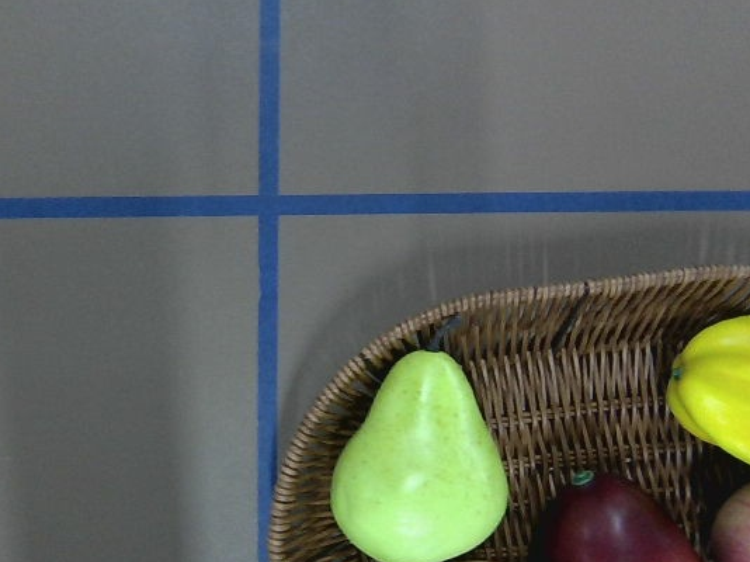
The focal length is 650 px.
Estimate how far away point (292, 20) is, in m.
0.32
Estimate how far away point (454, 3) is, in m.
0.32
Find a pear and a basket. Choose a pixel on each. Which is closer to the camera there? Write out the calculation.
Pear: at (420, 491), depth ≈ 26.3 cm
Basket: at (566, 361), depth ≈ 31.5 cm
Depths: 26.3 < 31.5
Closer: pear
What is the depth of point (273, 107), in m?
0.32
